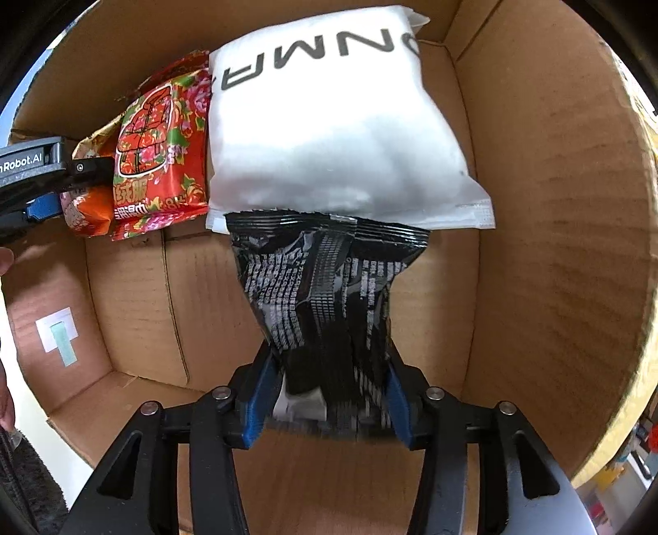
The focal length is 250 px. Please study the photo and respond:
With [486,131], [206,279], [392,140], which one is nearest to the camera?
[392,140]

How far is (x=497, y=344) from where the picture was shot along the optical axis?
4.08 inches

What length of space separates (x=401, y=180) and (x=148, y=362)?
22.1cm

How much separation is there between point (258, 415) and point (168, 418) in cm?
3.2

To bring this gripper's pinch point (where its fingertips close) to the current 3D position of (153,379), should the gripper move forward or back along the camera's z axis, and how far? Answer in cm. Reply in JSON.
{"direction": "forward", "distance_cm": 4.0}

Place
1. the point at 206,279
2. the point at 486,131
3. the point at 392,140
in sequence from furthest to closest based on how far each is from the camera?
the point at 206,279, the point at 486,131, the point at 392,140

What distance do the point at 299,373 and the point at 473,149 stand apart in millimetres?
141

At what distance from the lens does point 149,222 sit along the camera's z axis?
11.2 centimetres

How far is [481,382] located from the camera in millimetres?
116

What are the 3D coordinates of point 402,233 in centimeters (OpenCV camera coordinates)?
(2.8, -1.6, 8.8)

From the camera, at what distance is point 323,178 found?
0.076 meters

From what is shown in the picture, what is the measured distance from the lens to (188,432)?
61 mm

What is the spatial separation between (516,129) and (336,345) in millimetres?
116

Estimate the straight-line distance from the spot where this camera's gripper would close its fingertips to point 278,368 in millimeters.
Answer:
36

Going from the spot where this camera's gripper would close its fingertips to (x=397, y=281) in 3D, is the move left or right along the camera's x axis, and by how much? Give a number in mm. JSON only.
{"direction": "right", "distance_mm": 36}

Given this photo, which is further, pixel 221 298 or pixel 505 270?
pixel 221 298

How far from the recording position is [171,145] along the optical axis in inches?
3.73

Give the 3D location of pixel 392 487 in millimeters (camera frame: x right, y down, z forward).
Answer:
(31, 96, 85)

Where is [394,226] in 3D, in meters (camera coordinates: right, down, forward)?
(0.025, -0.019, 0.088)

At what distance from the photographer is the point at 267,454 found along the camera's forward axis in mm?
111

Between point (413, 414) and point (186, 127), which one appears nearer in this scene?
point (413, 414)

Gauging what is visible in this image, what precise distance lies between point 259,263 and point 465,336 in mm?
118

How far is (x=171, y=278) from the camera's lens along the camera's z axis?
0.484ft

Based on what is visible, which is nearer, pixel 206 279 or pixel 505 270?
pixel 505 270

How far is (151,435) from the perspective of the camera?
0.050 m

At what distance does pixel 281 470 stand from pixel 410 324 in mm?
105

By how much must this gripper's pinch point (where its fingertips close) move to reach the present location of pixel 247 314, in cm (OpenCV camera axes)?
(-4.7, -1.6, 1.5)
